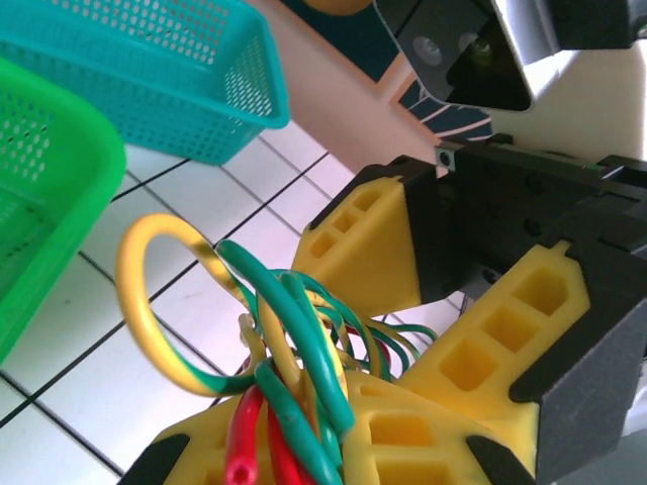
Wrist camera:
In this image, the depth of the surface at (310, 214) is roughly 52.6 centimetres.
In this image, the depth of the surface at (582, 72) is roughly 10.5 centimetres.
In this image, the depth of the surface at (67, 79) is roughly 33.5 centimetres.
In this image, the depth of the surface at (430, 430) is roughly 6.6 centimetres.
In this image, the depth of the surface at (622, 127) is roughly 10.9 centimetres.
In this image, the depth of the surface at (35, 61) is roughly 31.3 centimetres.
